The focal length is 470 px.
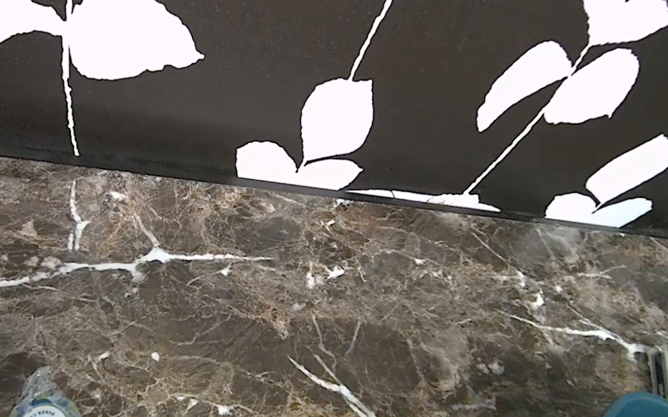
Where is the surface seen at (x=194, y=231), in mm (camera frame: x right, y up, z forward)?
(-125, -19, 402)

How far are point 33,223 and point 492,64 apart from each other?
16.49 inches

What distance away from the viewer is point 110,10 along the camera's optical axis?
13.65 inches

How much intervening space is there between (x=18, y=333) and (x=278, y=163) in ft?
0.97

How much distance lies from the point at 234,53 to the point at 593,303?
437 mm

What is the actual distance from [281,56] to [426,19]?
4.70 inches

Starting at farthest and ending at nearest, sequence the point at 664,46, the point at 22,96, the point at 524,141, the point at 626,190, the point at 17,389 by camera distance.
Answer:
the point at 626,190 > the point at 524,141 > the point at 664,46 > the point at 22,96 > the point at 17,389

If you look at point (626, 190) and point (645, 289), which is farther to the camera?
point (626, 190)

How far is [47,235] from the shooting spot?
0.34 m

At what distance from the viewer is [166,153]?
0.45 meters

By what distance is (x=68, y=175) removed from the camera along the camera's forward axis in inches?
15.04

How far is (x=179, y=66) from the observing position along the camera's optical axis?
394mm

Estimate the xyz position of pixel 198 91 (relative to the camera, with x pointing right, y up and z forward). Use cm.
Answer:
(-12.3, 9.8, 41.7)

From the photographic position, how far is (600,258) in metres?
0.61

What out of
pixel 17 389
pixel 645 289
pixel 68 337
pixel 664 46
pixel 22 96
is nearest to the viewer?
pixel 17 389

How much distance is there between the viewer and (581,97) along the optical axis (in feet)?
1.74

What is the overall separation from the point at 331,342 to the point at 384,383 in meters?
0.05

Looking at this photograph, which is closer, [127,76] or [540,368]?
[127,76]

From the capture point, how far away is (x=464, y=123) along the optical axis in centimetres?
52.1

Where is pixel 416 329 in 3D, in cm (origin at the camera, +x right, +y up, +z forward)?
(6.7, -10.1, 43.5)

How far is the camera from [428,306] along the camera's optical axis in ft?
1.51

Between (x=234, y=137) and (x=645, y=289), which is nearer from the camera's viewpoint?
(x=234, y=137)

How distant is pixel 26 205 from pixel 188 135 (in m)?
0.16
